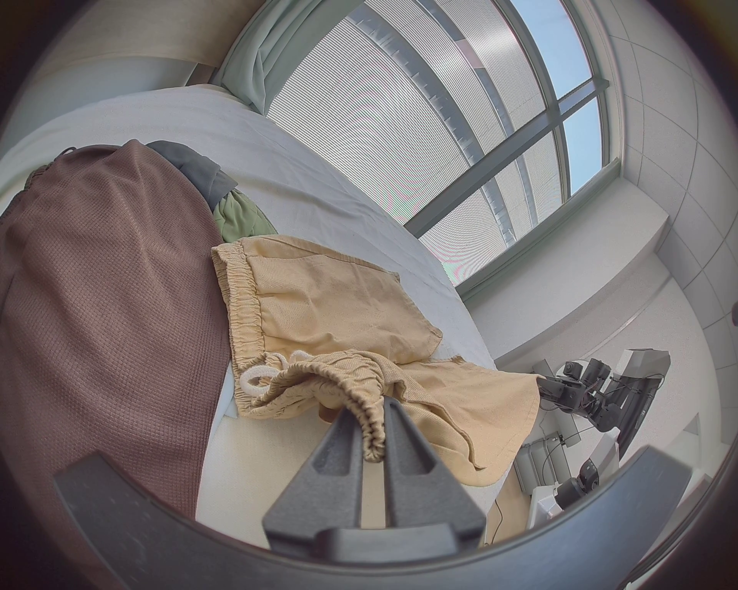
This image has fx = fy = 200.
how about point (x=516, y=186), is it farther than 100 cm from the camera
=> yes
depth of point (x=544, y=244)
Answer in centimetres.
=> 161.4 cm
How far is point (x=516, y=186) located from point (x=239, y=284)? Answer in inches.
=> 78.1 in
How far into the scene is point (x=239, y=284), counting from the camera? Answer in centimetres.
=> 16.4 cm
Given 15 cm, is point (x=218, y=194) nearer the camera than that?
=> no
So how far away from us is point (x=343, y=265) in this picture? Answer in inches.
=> 14.8 in
